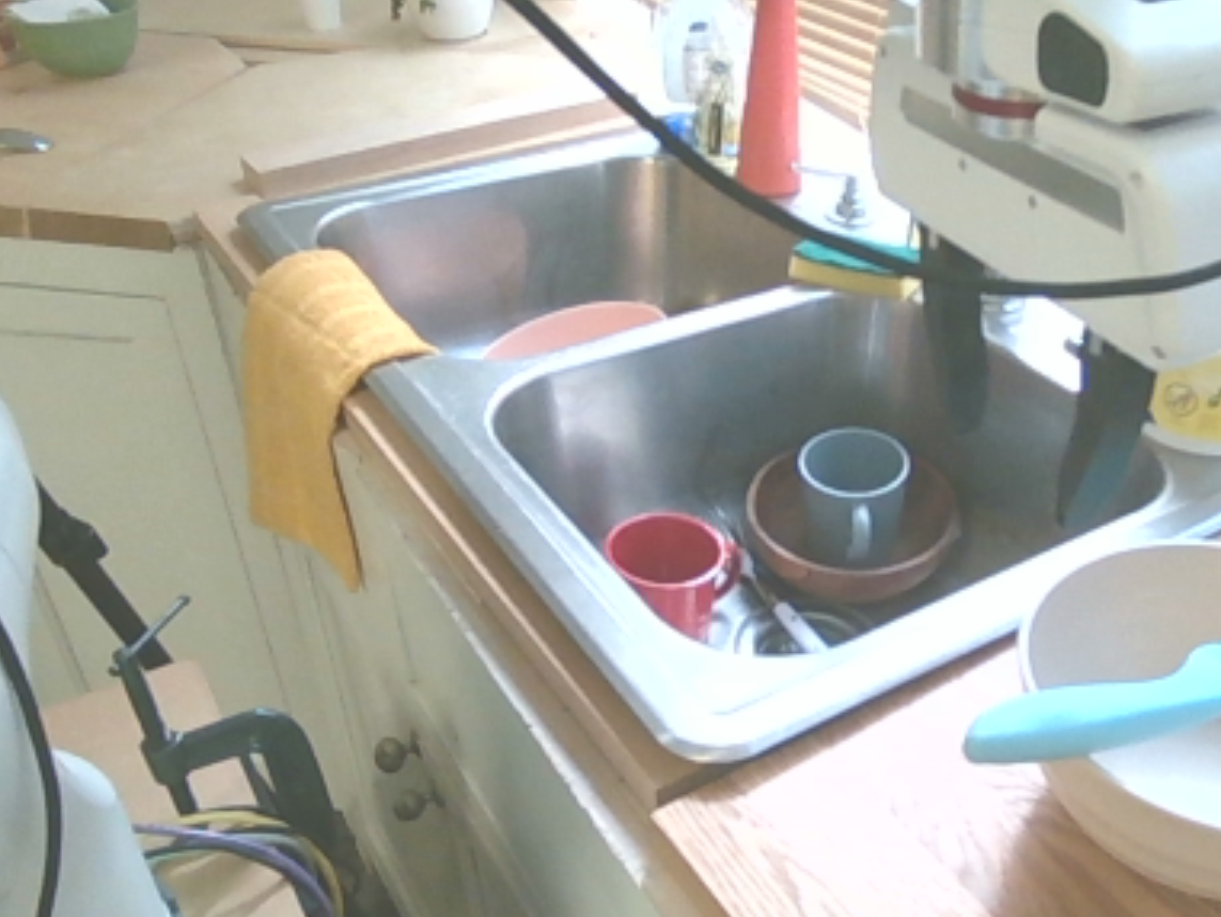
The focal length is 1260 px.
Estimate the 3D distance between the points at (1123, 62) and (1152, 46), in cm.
0.9
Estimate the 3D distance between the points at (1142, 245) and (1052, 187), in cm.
5.0
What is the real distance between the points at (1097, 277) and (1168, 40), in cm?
8.2
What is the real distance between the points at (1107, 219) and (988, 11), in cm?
7.6
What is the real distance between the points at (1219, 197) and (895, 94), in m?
0.173
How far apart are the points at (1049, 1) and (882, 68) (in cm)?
14.2
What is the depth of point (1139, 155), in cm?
37.3
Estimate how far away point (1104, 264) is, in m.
0.415
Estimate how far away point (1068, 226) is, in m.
0.427
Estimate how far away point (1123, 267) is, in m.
0.406
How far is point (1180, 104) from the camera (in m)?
0.367
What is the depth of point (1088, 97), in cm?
37.5
